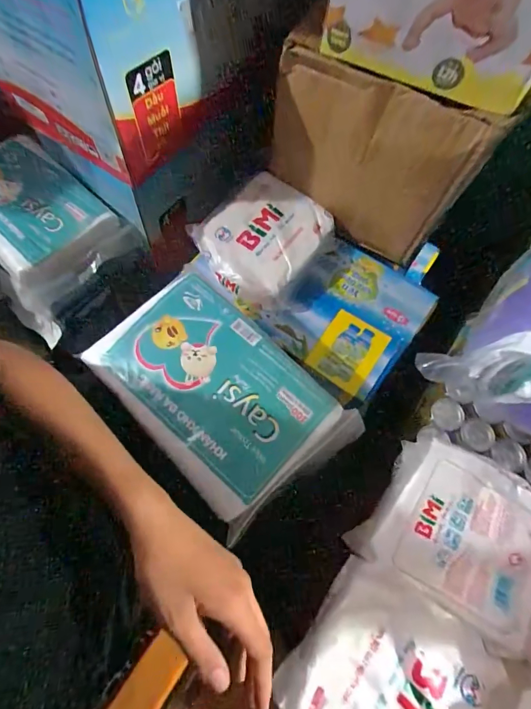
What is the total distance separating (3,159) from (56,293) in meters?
0.267

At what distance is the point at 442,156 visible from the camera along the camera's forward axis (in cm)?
51.7

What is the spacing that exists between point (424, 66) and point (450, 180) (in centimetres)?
14.2

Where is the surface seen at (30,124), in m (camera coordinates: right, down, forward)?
(-0.408, -0.397, 0.661)

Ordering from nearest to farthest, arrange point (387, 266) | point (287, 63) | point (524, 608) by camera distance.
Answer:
point (524, 608) → point (287, 63) → point (387, 266)

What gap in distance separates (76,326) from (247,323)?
47.4 centimetres

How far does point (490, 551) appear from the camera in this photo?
1.509ft

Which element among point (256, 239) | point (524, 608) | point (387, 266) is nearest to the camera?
point (524, 608)

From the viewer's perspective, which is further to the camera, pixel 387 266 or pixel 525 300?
pixel 387 266

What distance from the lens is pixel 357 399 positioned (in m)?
0.642

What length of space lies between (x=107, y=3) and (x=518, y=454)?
31.26 inches

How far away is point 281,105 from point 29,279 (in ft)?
1.615

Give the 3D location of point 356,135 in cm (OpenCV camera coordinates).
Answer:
(12.3, -30.3, 56.0)

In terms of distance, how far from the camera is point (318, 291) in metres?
0.707

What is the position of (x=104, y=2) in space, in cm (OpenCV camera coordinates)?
(-17.0, -37.0, 40.8)

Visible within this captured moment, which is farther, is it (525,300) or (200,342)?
(525,300)

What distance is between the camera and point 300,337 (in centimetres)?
66.1

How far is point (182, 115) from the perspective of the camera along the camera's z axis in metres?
0.590

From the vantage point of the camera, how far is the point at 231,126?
2.019 ft

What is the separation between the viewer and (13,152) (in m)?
0.701

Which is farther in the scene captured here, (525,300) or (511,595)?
(525,300)

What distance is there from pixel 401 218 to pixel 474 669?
570 mm

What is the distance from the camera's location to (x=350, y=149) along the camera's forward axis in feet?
1.907
